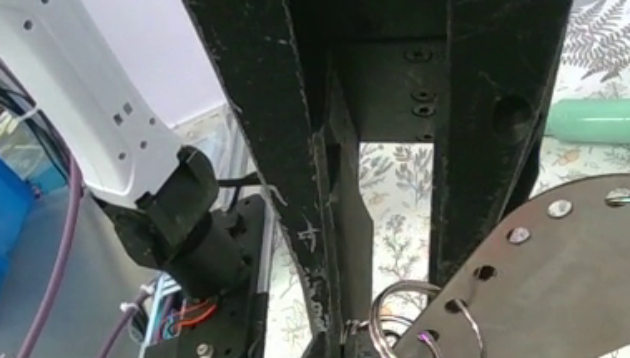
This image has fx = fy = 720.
The spot at pixel [311, 255] has a depth from the camera of sixteen centimetres.
The range from the camera to the spot at pixel [529, 140] is fourteen centimetres.
Looking through the camera, the spot at pixel [265, 35] is about fourteen centimetres away.
Seen from the camera, the spot at pixel [561, 278] lies at a depth of fourteen centimetres.
From the look of it, the spot at pixel [486, 117] is fourteen centimetres from the camera.
